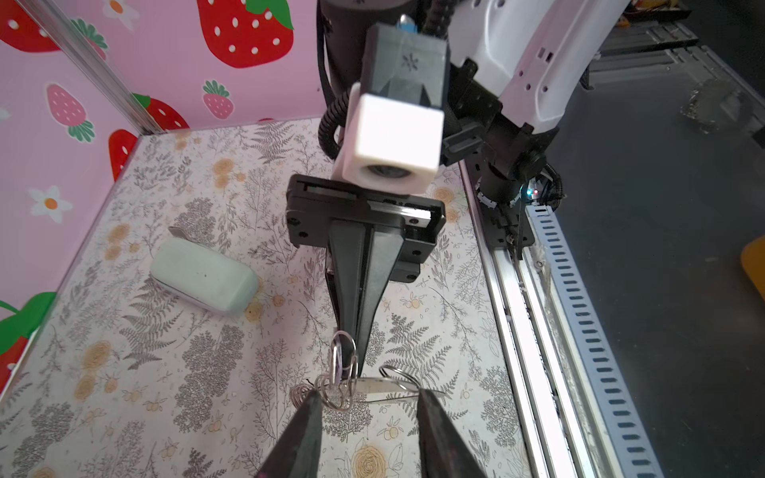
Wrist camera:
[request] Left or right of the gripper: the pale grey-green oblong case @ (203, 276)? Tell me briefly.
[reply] Left, judging by the image.
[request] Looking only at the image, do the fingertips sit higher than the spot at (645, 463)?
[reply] Yes.
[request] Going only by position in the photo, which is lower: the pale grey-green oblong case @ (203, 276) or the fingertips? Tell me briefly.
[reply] In the photo, the fingertips appear lower than the pale grey-green oblong case @ (203, 276).
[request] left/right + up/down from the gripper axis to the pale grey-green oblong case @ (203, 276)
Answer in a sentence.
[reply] It's 24.2 cm left and 11.8 cm down in the gripper's frame.
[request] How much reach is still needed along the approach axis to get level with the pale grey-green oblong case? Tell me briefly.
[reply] About 27.7 cm, forward only.
